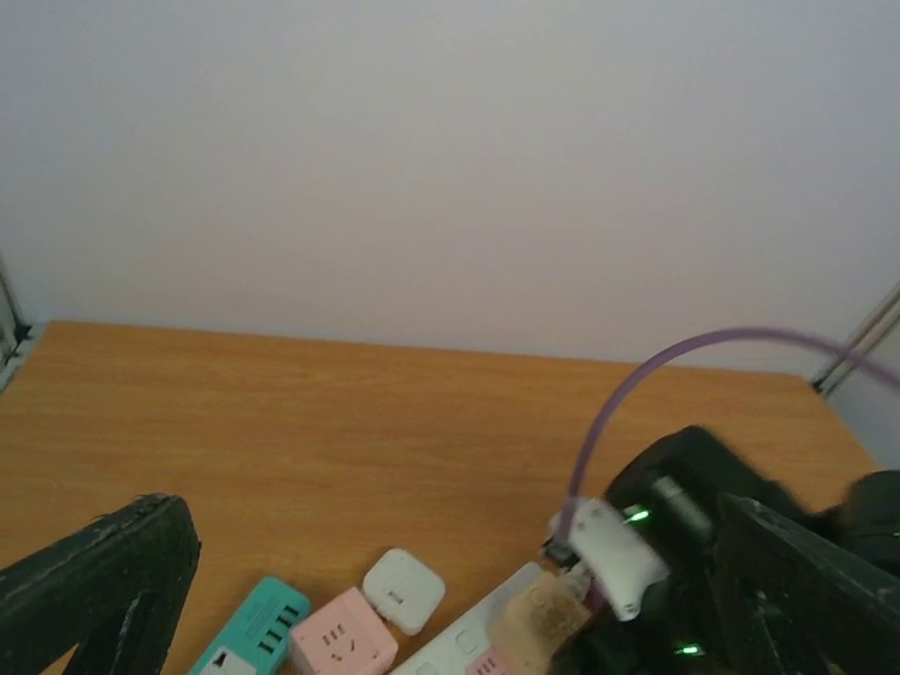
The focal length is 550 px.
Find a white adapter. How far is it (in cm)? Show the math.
Location: (401, 587)
Edge pixels: (373, 567), (432, 612)
Size in pixels = √((432 - 373)² + (612 - 567)²) = 74 px
Real size ≈ 6.4 cm
Depth = focal length · real size / size in pixels = 550 · 6.4 / 74 = 47.6 cm
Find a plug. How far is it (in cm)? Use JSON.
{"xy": [342, 640], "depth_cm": 39.8}
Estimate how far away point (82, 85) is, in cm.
49.9
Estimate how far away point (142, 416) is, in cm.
57.7
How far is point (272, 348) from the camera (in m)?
0.694
